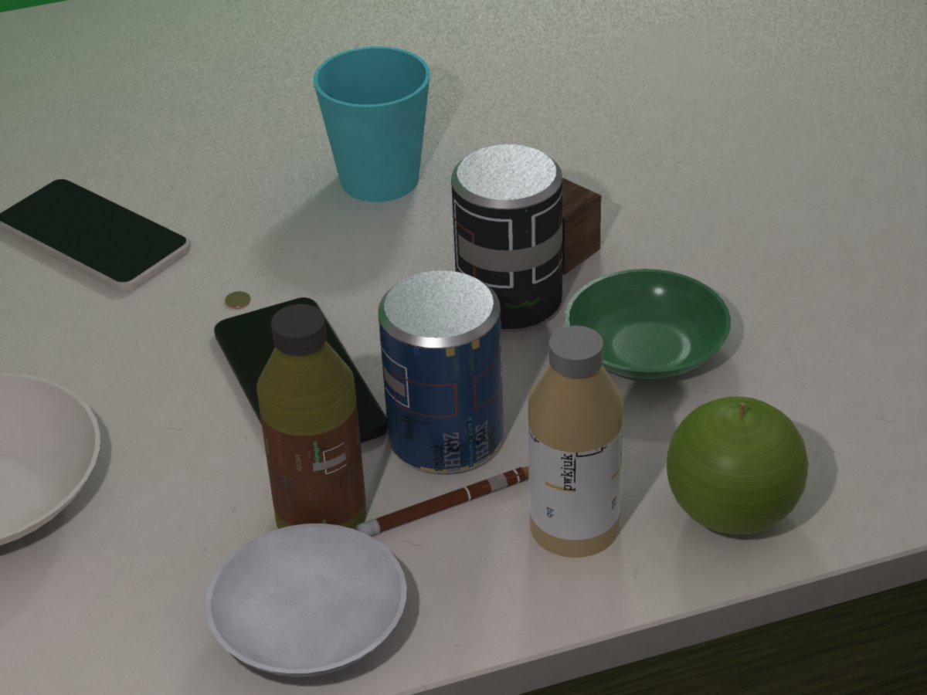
From where this photo was taken, how far away is the bowl at (306, 599)? 1025 mm
Please identify which of the pencil at (443, 502) and pixel (101, 49) is nearest the camera. the pencil at (443, 502)
Determine whether pixel (893, 201) or the bottle at (575, 448) is closer to the camera. the bottle at (575, 448)
distance the bottle at (575, 448) and pixel (568, 372) 47 mm
